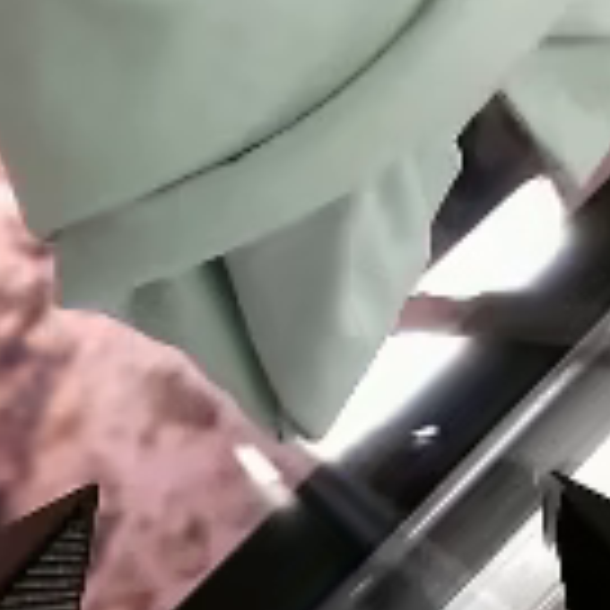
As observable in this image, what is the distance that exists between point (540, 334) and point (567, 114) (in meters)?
0.072

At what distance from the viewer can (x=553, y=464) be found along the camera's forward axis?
37.5 cm

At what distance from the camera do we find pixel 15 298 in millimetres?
240

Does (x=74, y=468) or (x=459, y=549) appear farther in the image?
(x=459, y=549)

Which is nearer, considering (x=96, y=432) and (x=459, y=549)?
(x=96, y=432)

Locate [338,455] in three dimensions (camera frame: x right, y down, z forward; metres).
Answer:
(0.010, 0.044, 0.315)

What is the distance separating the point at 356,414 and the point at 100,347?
0.090 metres

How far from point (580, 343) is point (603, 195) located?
0.169 feet

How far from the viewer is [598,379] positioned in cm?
37.4

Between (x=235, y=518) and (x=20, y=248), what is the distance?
10.3cm

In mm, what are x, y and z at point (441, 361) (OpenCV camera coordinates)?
(42, 17, 328)

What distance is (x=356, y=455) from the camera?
319mm

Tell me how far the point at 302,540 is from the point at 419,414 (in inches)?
2.06

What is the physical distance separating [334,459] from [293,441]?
0.018m

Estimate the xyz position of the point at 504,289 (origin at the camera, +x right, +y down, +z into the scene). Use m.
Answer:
(0.062, -0.005, 0.333)

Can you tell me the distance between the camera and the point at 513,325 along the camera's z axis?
0.341m

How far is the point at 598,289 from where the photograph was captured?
1.176 feet

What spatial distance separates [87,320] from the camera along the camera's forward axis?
0.825 ft

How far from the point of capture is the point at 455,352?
33.0 cm

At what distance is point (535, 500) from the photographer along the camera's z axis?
374mm
